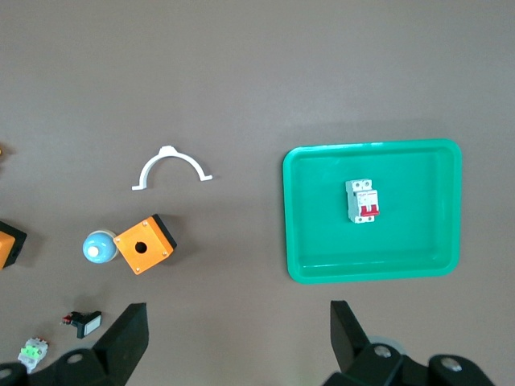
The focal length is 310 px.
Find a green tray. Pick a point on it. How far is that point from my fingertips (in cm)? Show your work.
Where the fingertips would meet: pixel (238, 307), depth: about 16.4 cm
Green tray: pixel (412, 240), depth: about 62.0 cm
Ahead = object depth - fingertip depth = 62.0 - 16.4 = 45.6 cm
Right of the fingertips: about 31.7 cm
Down from the fingertips: about 3.4 cm
Distance = sqrt(ahead^2 + right^2 + down^2) = sqrt(45.6^2 + 31.7^2 + 3.4^2) = 55.6 cm
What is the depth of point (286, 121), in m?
0.59
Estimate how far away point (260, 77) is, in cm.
57.8
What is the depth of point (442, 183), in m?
0.60
